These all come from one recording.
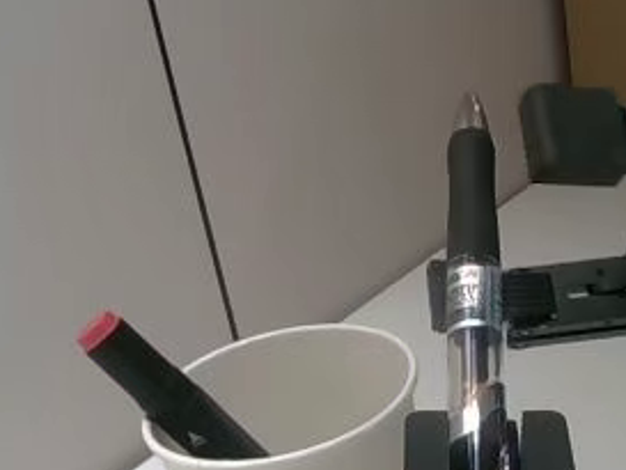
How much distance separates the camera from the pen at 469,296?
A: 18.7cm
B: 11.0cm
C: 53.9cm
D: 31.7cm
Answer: A
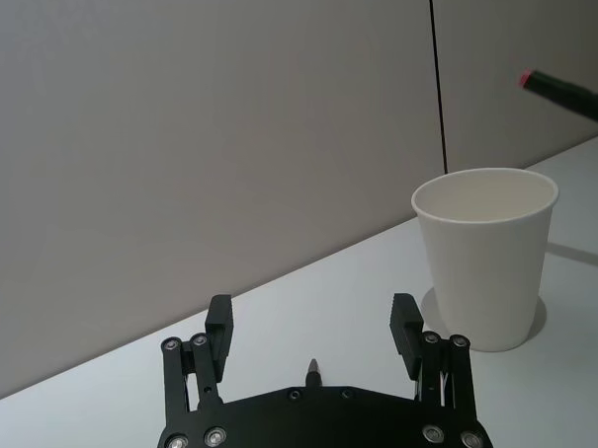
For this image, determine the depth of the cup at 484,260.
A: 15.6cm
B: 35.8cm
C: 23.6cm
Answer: C
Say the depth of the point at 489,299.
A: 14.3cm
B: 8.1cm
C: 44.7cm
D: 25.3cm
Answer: D
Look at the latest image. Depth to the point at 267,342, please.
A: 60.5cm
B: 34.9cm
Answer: B
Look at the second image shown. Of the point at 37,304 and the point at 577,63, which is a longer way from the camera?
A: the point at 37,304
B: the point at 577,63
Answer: B
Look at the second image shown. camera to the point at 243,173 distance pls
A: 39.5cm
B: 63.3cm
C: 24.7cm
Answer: A
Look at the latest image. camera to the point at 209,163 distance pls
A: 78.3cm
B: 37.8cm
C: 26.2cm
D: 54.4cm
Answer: B
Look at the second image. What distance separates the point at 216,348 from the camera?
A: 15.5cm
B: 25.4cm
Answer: A
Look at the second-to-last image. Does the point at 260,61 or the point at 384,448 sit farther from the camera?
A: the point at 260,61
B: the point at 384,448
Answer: A
